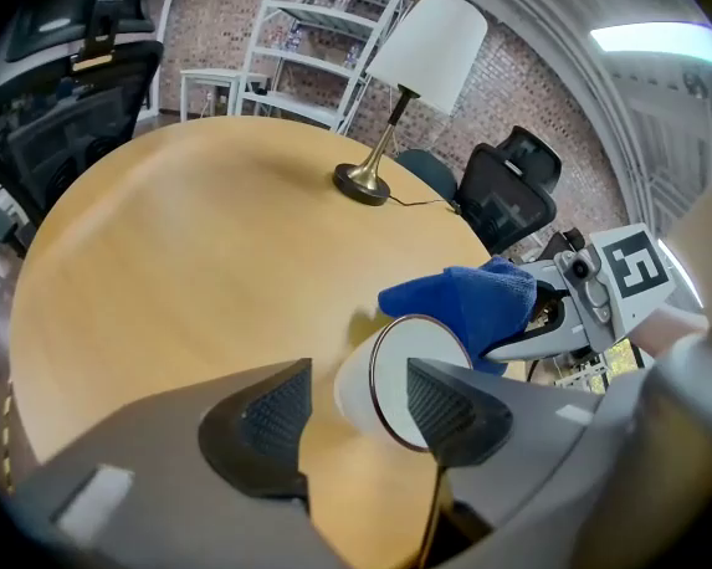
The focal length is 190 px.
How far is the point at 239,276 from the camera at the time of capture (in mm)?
183

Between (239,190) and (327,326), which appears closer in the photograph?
(327,326)

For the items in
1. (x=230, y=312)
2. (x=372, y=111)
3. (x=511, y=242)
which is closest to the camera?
(x=230, y=312)

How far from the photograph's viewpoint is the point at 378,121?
1.59 meters

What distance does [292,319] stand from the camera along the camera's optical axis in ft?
0.60

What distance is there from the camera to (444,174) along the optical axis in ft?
2.96

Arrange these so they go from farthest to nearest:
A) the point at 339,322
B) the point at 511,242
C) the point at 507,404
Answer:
the point at 511,242
the point at 339,322
the point at 507,404

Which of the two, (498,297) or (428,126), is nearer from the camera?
(498,297)

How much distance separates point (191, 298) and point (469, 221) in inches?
42.70

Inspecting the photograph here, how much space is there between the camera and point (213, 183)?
0.23 metres

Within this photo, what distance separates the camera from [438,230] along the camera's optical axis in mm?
428

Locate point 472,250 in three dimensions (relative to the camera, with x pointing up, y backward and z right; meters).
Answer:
(0.091, -0.462, 0.322)

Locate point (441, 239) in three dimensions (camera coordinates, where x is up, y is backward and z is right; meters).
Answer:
(0.106, -0.412, 0.203)

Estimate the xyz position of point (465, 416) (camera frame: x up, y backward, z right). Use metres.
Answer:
(-0.048, -0.054, 0.039)

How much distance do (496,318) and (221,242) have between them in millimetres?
292

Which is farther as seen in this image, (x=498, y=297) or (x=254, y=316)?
(x=254, y=316)

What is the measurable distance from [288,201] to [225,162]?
0.544 feet

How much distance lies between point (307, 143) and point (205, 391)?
22.69 inches

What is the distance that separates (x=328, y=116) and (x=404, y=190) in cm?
148.3

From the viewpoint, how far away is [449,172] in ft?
2.95

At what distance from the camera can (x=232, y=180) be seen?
0.821ft

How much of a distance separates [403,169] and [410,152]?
1.719ft

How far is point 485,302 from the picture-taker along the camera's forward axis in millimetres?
133
